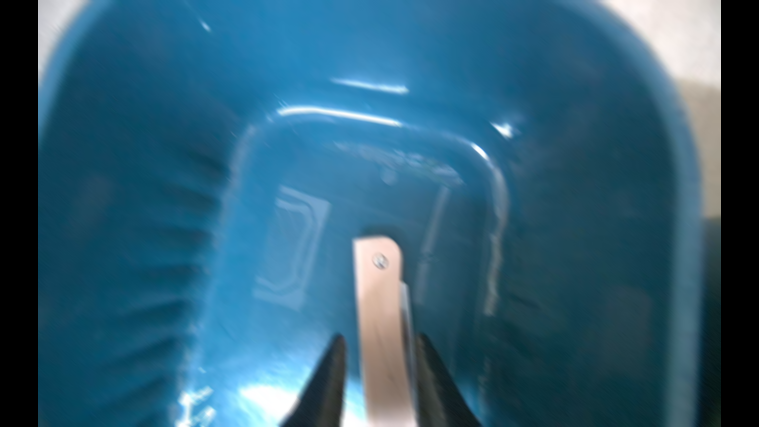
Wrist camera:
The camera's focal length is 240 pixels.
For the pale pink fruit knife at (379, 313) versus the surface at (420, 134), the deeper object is the surface at (420, 134).
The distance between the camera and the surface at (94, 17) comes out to 6.4 centimetres.
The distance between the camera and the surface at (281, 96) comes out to 11.5 centimetres.
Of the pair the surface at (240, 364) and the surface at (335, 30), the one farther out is the surface at (240, 364).
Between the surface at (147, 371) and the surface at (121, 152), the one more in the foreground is the surface at (121, 152).
